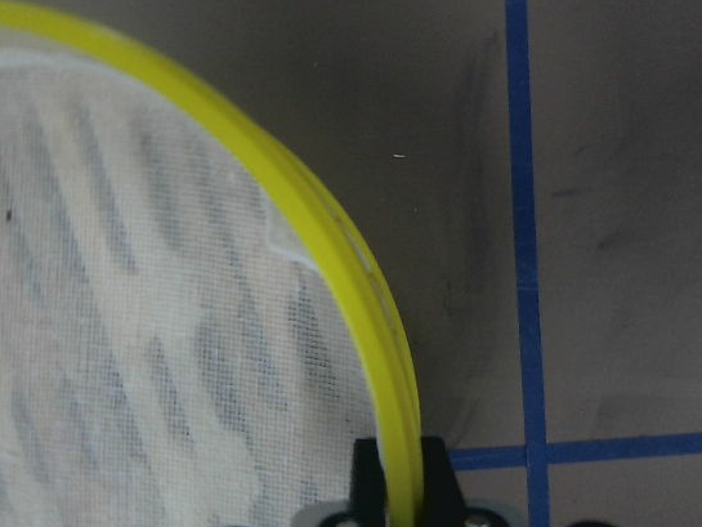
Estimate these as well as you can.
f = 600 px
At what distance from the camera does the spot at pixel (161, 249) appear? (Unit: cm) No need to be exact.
16 centimetres.
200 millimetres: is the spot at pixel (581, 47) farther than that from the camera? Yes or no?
Yes.
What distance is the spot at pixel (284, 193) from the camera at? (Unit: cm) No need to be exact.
12 centimetres.
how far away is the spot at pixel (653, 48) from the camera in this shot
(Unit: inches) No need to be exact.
11 inches.
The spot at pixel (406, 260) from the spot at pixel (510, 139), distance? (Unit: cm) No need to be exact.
7 centimetres.
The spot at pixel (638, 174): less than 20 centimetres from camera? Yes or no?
No.
